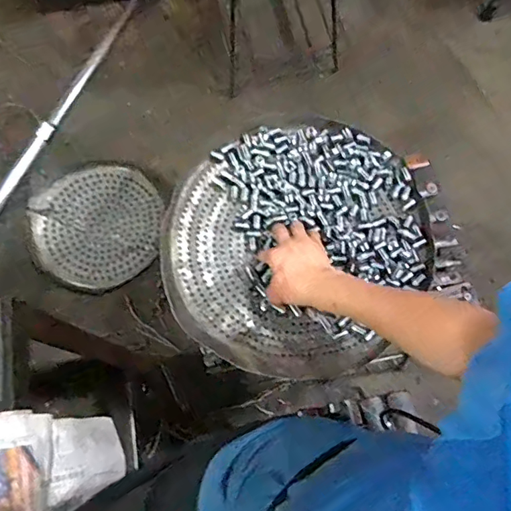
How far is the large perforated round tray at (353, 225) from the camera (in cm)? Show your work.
Endpoints: (160, 251), (434, 251)
Real span ≈ 39.4 cm
Apparent span = 434 - 160 = 274 px
Focal length ≈ 480 px
Depth = focal length * real span / apparent span = 480 * 39.4 / 274 = 69.0 cm
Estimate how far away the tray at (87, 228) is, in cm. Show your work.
Endpoints: (26, 210), (165, 210)
Real span ≈ 40.0 cm
Apparent span = 165 - 26 = 139 px
Depth = focal length * real span / apparent span = 480 * 40.0 / 139 = 138.1 cm
